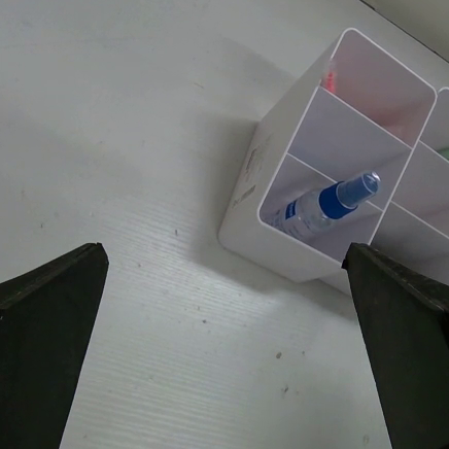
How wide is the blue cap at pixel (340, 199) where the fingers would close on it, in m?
Something like 0.018 m.
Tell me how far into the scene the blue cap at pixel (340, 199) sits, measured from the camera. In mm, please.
Its depth is about 263 mm.
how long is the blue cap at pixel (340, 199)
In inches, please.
Around 1.7 in, longest side.
